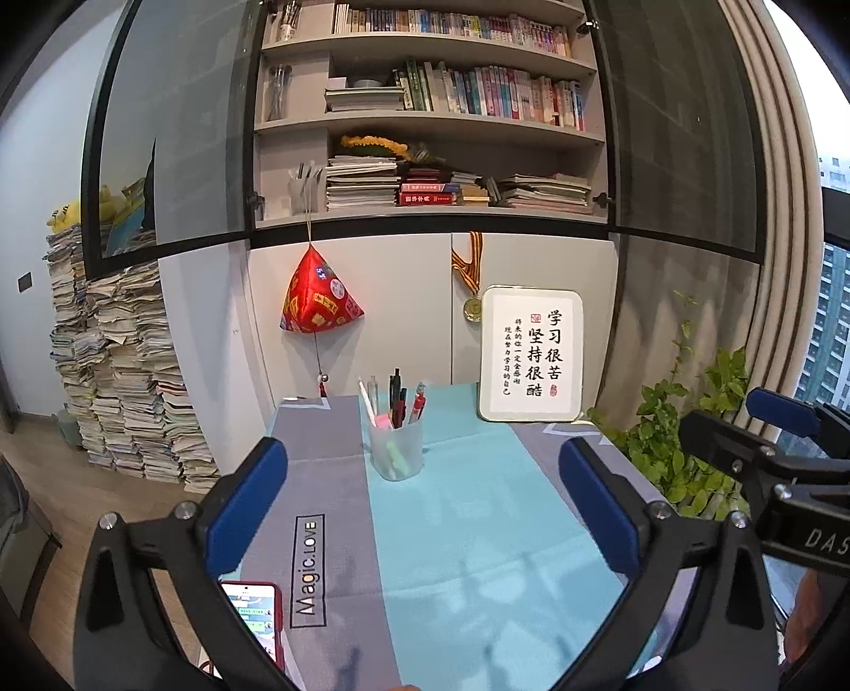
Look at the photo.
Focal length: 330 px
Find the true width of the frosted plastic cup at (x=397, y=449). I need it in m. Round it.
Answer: 0.07
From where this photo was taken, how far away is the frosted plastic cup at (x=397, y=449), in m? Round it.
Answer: 0.41
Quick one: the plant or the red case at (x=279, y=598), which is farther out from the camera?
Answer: plant
